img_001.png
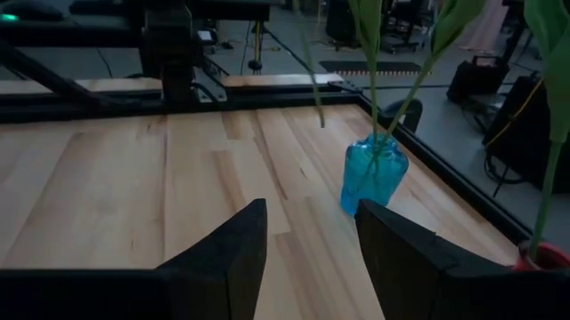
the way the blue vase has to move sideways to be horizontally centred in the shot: left.
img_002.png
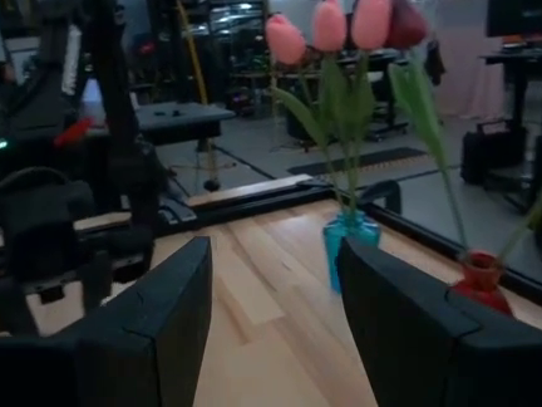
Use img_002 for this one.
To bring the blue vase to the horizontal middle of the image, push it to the left.
